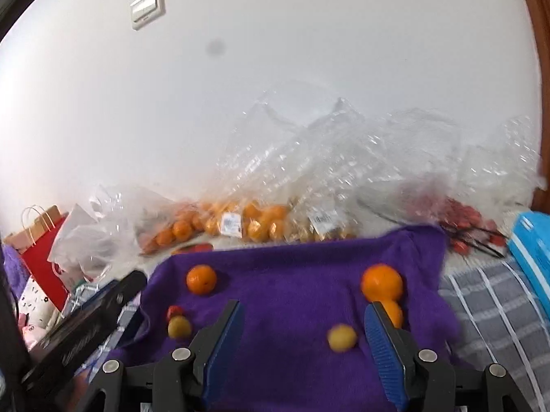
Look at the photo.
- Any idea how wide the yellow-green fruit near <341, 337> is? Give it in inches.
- 1.0 in.
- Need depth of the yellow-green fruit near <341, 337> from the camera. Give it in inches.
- 8.3 in.
